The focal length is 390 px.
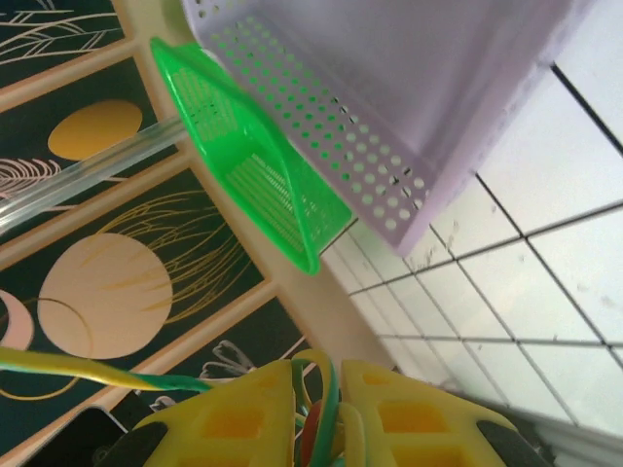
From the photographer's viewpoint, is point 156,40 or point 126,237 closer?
point 156,40

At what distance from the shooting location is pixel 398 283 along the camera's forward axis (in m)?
0.543

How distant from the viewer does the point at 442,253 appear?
40.7 centimetres

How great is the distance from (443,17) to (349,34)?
0.103 m

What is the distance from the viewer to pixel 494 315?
0.390 m

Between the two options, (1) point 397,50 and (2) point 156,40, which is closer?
(1) point 397,50

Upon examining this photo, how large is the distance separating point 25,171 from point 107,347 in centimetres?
37.1

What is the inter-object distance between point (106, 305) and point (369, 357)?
0.562 metres

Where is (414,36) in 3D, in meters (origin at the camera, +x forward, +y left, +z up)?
(0.274, -0.074, 0.145)

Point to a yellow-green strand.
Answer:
[98, 372]

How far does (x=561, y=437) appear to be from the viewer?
412 mm

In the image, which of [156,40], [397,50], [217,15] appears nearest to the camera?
[397,50]

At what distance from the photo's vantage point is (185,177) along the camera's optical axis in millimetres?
863

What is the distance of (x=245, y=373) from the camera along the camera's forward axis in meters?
0.794

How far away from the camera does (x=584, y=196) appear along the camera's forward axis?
236 mm

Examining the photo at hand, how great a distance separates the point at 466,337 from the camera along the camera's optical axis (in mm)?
463

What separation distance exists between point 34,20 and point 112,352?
0.576 metres

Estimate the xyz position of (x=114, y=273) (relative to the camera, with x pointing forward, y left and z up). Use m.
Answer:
(0.792, 0.408, -0.075)
